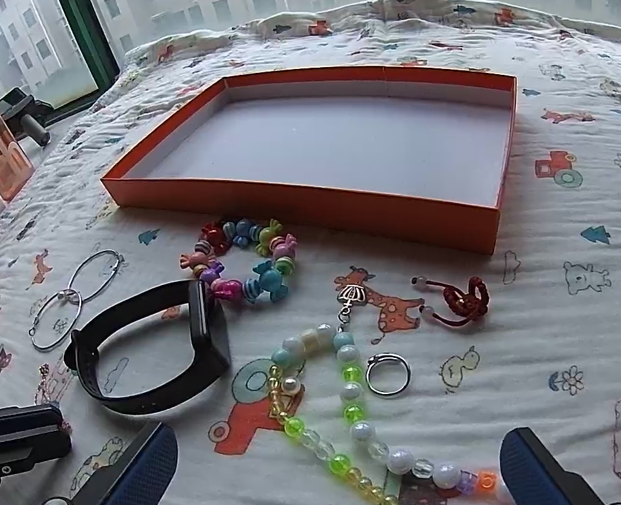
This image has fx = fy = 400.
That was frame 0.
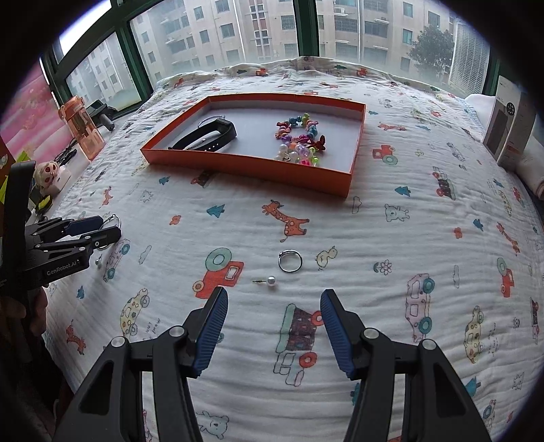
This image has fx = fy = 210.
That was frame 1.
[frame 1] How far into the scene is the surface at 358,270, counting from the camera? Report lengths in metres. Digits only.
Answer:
0.149
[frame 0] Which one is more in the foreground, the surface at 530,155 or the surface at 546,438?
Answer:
surface at 546,438
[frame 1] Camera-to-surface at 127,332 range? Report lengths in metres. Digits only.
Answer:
0.135
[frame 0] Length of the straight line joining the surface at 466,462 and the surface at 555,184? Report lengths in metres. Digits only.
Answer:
0.184
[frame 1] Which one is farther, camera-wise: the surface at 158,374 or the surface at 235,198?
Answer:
surface at 235,198
